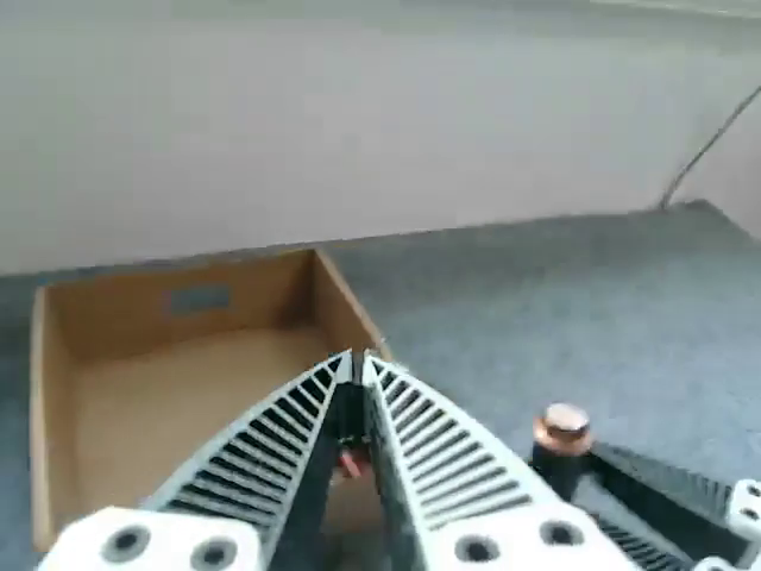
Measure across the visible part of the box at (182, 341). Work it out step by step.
True size ≈ 19.6 cm
Endpoints: (31, 430), (327, 257)
Size in pixels = √((327 - 31)² + (430 - 257)²) = 343 px
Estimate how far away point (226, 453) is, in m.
0.092
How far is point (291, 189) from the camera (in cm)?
47.3
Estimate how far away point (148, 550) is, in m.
0.070
